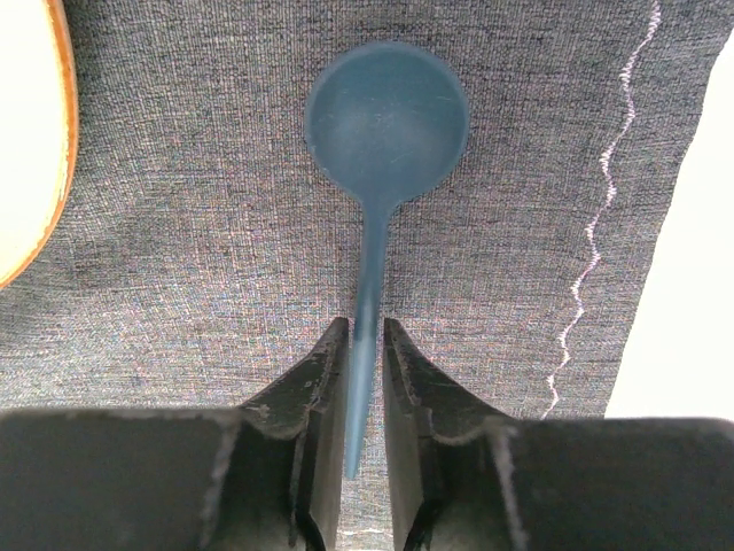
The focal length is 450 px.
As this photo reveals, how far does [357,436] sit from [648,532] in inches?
6.05

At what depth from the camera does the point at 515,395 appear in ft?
0.57

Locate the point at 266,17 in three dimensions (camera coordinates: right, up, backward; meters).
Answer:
(-0.026, 0.064, -0.110)

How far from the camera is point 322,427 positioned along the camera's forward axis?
0.07m

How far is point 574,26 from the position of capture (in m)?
0.11

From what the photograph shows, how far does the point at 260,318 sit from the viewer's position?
6.22 inches

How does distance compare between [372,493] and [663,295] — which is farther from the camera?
[372,493]

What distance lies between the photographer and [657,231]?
0.14 meters

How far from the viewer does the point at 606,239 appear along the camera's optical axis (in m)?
0.14

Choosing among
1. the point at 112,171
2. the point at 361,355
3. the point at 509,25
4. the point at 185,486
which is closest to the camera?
the point at 185,486

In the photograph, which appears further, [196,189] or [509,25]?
[196,189]

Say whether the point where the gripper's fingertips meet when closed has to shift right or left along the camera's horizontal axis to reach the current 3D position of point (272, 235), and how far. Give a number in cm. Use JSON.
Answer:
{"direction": "left", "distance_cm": 2.9}

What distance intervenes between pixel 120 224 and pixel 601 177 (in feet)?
0.48

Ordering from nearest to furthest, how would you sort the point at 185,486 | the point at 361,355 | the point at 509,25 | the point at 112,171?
the point at 185,486
the point at 509,25
the point at 112,171
the point at 361,355

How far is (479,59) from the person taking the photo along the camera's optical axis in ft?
0.37

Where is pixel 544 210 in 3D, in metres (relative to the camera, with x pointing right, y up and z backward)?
(0.052, 0.019, -0.134)

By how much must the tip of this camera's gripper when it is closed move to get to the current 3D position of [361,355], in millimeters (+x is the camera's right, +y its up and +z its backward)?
(-1, -10, -4)

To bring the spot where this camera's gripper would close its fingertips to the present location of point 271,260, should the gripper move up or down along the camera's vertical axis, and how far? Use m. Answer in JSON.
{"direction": "up", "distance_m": 0.022}

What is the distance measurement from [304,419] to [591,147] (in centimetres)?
10.7

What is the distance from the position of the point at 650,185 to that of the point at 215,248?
133mm

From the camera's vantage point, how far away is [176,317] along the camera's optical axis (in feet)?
0.52

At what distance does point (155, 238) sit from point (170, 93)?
0.05m

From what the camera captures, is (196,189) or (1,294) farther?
(1,294)

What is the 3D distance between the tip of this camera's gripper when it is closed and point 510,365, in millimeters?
58

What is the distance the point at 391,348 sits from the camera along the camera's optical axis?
0.373 ft

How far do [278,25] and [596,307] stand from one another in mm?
130

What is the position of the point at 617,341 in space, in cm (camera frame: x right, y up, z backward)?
(8.8, -2.4, -15.8)
